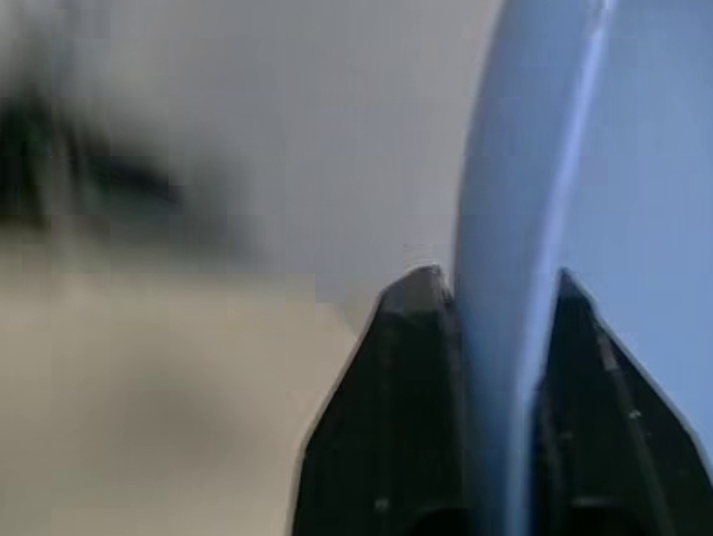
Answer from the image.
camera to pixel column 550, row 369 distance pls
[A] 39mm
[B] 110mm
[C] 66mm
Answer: [C]
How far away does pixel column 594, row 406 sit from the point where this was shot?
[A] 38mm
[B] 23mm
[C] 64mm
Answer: [C]
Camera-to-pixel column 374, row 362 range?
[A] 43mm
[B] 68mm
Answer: [B]
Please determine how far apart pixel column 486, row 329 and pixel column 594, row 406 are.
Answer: 12mm
